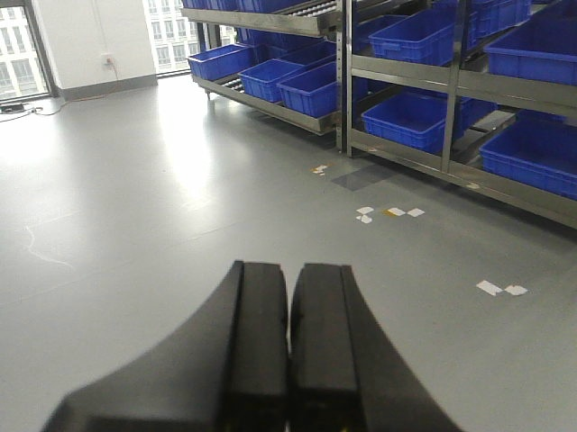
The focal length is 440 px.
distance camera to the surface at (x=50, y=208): 214 cm
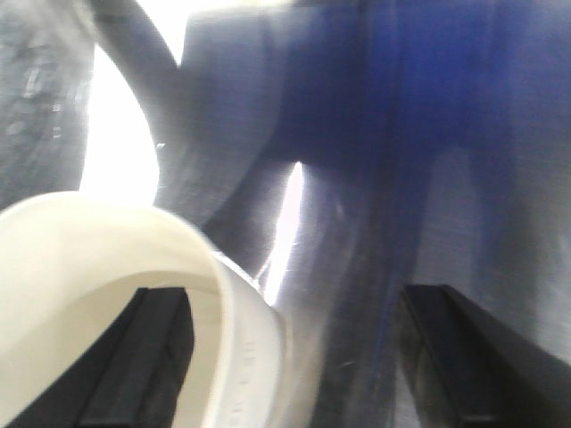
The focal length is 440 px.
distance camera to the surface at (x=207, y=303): 26 cm
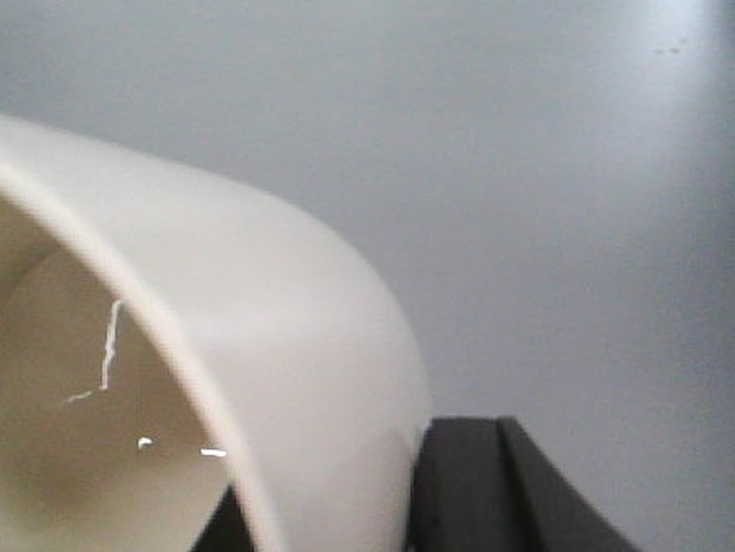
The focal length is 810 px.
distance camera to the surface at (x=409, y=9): 203 cm
